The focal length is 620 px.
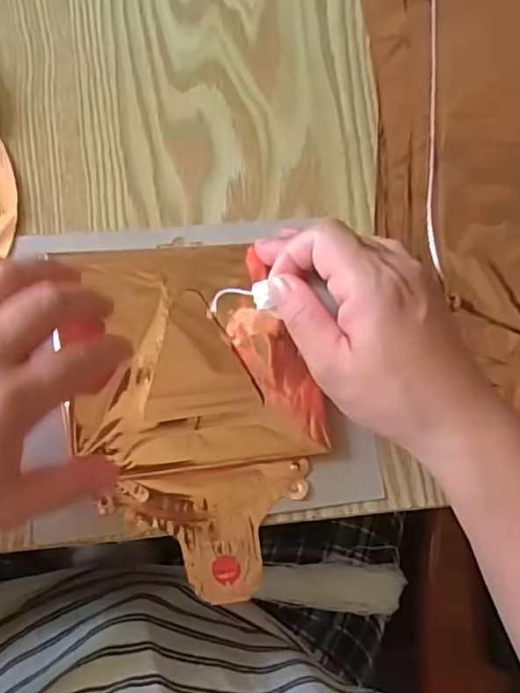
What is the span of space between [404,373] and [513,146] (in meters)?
0.204

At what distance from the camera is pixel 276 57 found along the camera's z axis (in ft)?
1.317

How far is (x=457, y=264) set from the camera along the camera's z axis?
0.394m

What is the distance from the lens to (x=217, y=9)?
399 millimetres

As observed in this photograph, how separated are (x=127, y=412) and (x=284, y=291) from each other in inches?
3.96

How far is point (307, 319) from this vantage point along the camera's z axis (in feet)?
1.017

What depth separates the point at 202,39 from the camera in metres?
0.392

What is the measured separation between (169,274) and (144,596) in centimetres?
21.4

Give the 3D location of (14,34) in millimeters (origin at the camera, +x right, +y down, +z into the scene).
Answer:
(-140, -168, 365)

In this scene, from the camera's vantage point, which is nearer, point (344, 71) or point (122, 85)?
point (122, 85)

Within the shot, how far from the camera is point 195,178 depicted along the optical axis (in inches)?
14.52

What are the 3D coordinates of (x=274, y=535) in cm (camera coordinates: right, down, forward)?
(1.1, 17.8, 55.2)

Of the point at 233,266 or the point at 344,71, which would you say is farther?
the point at 344,71

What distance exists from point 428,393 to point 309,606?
0.981 feet

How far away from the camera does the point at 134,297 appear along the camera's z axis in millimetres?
330

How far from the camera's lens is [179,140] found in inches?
14.66

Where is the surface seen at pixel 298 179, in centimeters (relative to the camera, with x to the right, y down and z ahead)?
(1.8, -9.1, 38.5)

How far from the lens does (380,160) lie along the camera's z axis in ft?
1.315

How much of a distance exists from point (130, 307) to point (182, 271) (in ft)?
0.121

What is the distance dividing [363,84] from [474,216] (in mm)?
103
